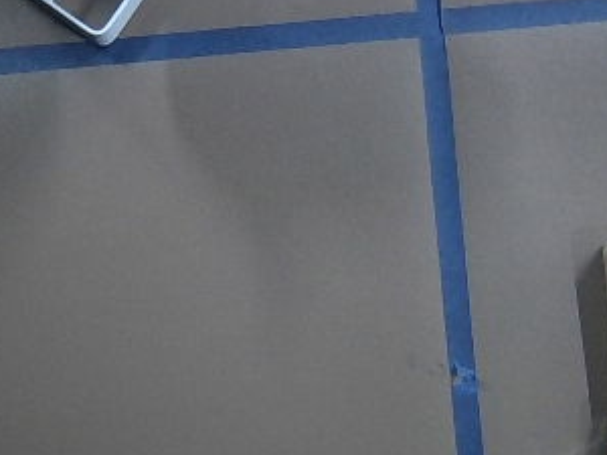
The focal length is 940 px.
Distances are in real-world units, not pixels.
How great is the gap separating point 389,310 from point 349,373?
0.092 ft

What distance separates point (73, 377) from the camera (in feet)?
1.132

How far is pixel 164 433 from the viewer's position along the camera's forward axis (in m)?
0.345

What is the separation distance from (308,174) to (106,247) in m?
0.081

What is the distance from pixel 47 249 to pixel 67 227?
11 millimetres

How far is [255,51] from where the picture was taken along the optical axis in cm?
36.5

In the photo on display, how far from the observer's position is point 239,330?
351mm

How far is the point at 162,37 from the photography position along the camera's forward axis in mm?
364

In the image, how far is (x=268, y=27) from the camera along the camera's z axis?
1.203ft

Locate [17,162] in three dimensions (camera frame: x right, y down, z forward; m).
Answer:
(-0.108, -0.024, 0.353)

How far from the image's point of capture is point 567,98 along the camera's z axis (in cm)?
37.1

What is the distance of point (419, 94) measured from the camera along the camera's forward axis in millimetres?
367

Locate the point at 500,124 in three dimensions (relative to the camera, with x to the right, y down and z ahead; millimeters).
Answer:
(74, -39, 368)

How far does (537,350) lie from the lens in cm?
35.8

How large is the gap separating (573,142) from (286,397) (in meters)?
0.145

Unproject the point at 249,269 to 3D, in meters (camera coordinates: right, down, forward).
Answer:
(-0.020, 0.016, 0.355)

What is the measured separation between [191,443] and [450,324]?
0.107 m
